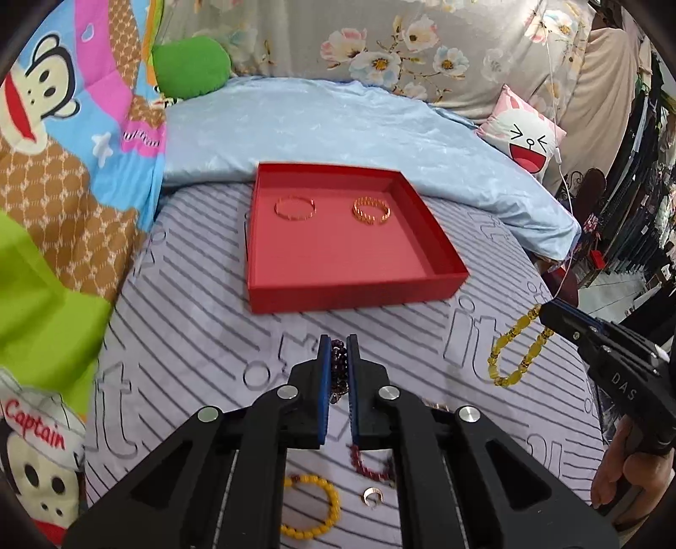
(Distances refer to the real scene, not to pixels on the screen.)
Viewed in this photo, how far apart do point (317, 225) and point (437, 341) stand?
0.220m

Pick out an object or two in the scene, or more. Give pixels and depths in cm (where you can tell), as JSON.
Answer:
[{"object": "thin gold bangle", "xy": [294, 208]}, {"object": "blue quilt", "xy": [338, 126], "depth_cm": 55.8}, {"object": "striped sheet", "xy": [190, 337], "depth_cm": 22.2}, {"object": "wider gold bracelet", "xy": [372, 209]}, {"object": "dark red bead bracelet", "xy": [372, 464]}, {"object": "small ring", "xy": [372, 496]}]

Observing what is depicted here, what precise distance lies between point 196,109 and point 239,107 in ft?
0.434

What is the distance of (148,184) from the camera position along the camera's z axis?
316 millimetres

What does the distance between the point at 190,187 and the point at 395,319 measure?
38.5 centimetres

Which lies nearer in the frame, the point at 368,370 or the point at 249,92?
the point at 368,370

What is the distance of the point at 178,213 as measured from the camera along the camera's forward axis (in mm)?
328

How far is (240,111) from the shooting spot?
0.550m

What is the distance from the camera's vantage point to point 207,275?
27.3 cm

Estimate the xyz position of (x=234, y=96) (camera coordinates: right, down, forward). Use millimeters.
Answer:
(-335, -572, 647)

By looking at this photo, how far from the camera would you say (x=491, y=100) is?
892mm

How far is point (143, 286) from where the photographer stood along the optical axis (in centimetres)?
24.2

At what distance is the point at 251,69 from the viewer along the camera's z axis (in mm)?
787

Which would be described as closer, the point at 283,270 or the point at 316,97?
the point at 283,270

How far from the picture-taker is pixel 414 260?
0.346 metres

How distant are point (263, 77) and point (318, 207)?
0.894 metres

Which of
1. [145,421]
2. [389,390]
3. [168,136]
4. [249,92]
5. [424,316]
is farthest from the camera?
[249,92]

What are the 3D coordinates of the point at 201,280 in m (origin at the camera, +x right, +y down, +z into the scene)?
(-0.155, 0.007, 0.267)
